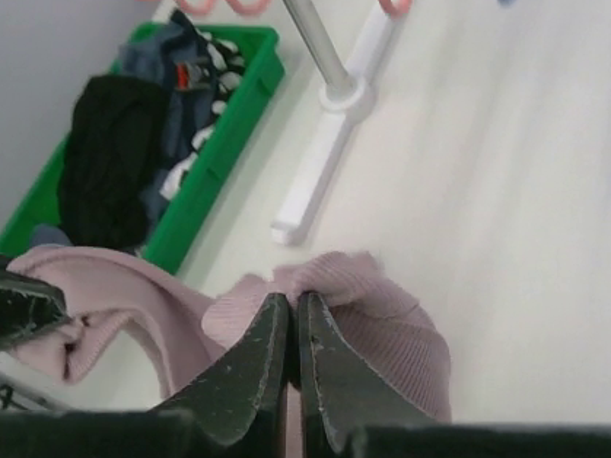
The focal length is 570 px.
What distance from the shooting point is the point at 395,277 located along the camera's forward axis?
0.522m

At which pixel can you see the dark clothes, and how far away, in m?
[113, 158], 0.623 m

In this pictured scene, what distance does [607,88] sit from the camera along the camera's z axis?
0.523 m

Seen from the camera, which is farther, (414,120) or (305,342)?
(414,120)

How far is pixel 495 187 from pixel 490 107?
0.093m

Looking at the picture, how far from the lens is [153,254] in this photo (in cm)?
57.9

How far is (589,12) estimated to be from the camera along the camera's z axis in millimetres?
570

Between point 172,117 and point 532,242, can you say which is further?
point 172,117

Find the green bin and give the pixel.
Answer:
(215, 180)

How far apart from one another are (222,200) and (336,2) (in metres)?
0.306

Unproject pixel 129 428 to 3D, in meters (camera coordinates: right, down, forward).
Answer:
(-0.010, 0.012, 0.034)

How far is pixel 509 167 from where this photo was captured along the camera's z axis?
52.7 centimetres

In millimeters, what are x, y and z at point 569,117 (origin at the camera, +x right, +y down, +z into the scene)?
(245, -104, 526)

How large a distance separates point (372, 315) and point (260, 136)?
52.7cm

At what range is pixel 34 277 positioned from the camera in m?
0.199

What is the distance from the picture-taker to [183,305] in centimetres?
22.4

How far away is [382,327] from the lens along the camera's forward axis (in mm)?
178

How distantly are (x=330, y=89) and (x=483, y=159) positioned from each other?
179 millimetres

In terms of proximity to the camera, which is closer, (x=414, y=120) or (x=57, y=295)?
(x=57, y=295)
